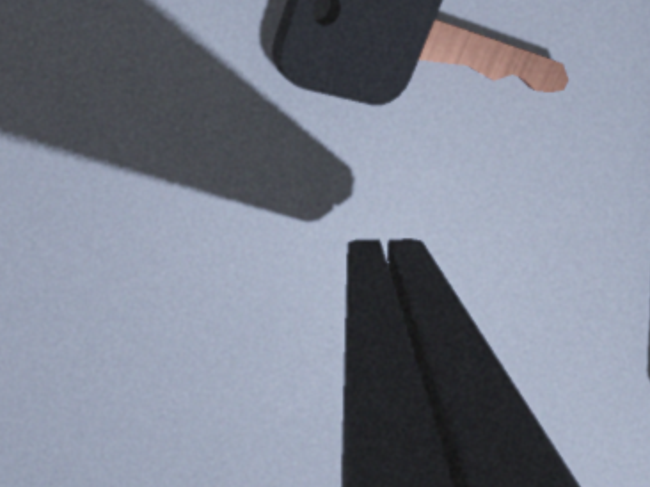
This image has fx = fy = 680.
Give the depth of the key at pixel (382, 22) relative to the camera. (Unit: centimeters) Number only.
8.6
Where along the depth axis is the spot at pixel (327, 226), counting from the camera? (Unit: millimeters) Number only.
104
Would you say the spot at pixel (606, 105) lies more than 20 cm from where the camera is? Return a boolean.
False
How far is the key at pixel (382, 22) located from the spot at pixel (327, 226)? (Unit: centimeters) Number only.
3.2
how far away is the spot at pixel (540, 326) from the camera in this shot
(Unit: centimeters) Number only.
14.6
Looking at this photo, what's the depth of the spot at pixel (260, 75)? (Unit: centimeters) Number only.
8.5
